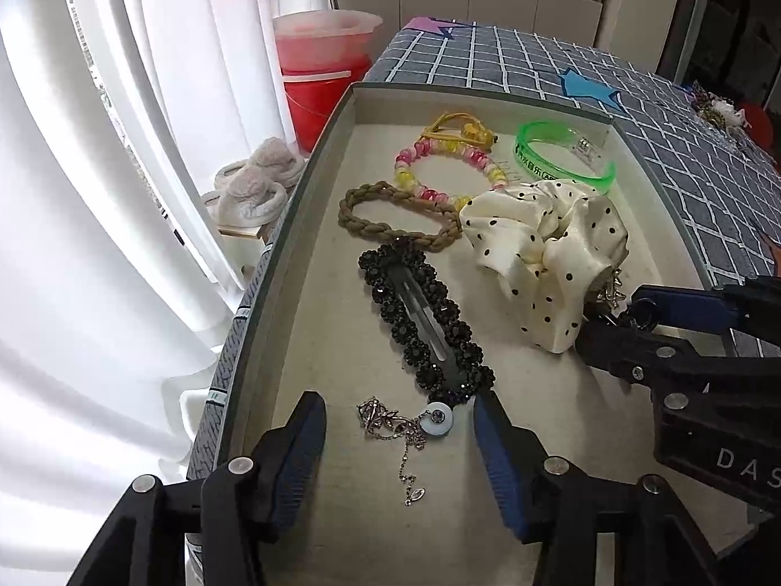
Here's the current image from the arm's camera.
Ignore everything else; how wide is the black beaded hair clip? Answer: 2.9 centimeters
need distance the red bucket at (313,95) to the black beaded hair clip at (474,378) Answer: 109.0 centimeters
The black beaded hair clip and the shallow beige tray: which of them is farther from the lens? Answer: The black beaded hair clip
